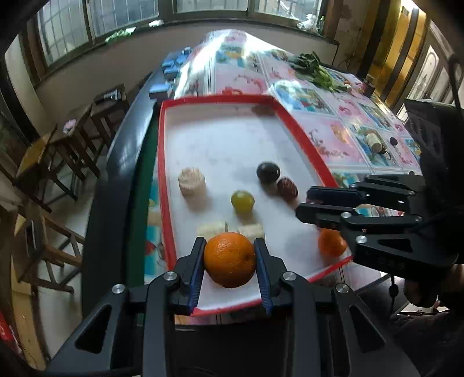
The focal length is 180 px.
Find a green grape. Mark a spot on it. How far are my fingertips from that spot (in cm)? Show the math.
Where the fingertips would meet: pixel (229, 242), depth ≈ 13.1 cm
Green grape: pixel (242, 200), depth ≈ 18.7 cm
Ahead = object depth - fingertip depth = 18.7 - 13.1 = 5.6 cm
Right of the fingertips ≈ 1.3 cm
Down from the fingertips ≈ -3.0 cm
Straight-line distance = √(ahead² + right² + down²) = √(5.6² + 1.3² + (-3.0)²) = 6.5 cm
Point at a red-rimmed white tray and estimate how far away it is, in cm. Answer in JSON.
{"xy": [219, 135], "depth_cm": 25.9}
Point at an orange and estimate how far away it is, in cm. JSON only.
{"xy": [229, 259], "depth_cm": 9.5}
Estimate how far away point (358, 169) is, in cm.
25.6
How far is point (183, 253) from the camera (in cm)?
17.3
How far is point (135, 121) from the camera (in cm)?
28.0
